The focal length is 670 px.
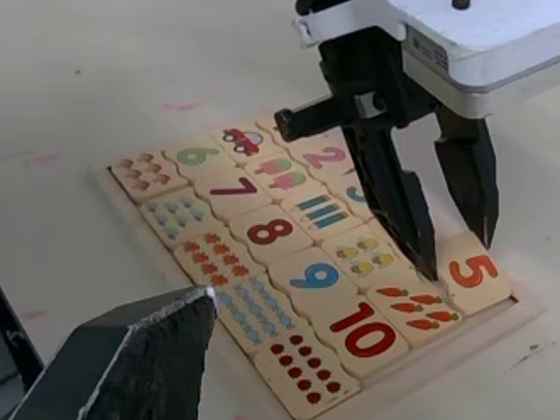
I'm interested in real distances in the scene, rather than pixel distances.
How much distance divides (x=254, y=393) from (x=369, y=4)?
144mm

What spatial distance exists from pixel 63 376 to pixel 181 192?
276mm

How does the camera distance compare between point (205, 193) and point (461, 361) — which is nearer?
point (461, 361)

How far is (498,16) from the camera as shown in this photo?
18.7cm

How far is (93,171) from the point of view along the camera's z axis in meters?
0.37

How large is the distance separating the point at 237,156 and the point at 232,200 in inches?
1.50

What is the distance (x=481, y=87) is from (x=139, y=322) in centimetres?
13.7

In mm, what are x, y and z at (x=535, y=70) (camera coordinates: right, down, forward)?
(74, -41, 189)

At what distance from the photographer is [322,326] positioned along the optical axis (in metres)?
0.27

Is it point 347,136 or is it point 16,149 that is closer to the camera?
point 347,136

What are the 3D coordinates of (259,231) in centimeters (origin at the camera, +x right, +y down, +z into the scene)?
(-0.9, 1.0, 31.7)

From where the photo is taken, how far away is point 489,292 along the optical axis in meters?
0.28

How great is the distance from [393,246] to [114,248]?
12.8 centimetres

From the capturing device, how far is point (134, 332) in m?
0.08

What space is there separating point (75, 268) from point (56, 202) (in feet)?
0.17

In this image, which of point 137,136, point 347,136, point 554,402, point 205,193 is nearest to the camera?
point 554,402

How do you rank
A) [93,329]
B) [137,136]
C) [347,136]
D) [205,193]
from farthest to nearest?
[137,136]
[205,193]
[347,136]
[93,329]

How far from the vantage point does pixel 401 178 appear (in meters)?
0.27

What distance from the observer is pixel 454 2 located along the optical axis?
194mm

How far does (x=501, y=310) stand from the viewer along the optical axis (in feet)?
0.89

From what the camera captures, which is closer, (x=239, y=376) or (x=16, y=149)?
(x=239, y=376)

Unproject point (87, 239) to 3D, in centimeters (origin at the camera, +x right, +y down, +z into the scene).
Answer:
(-8.8, 1.4, 32.4)

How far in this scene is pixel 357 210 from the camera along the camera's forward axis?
1.070 feet
